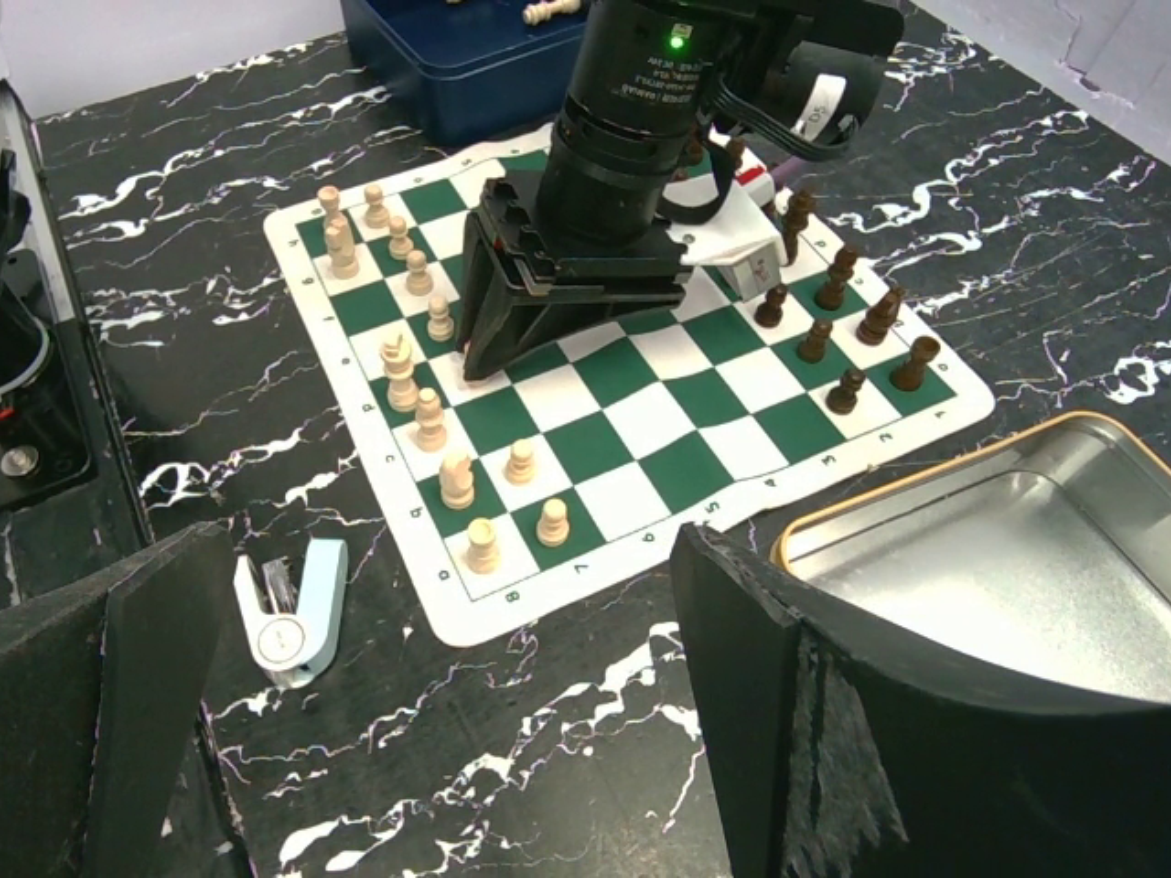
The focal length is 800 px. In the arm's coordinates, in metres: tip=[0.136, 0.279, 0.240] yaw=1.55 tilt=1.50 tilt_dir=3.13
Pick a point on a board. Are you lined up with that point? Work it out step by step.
Board: pixel (677, 425)
Spot straight below the gripper: (492, 803)
Error right in the image: about 0.104 m
Error up in the image: about 0.187 m
Image right, in the arm's axes = (cos(yaw), sin(yaw)) = (cos(1.55), sin(1.55)) = (0.021, 1.000)
Image up, in the arm's axes = (-sin(yaw), cos(yaw)) = (-1.000, 0.021)
Move = error right * image right + error up * image up = 0.104 * (0.021, 1.000) + 0.187 * (-1.000, 0.021) = (-0.185, 0.108) m
New position = tip + move = (0.136, 0.279) + (-0.185, 0.108) = (-0.049, 0.387) m
Length of the move = sqrt((-0.185)^2 + 0.108^2) = 0.214 m
Lined up (within 0.02 m)? 0.214 >= 0.02, so no
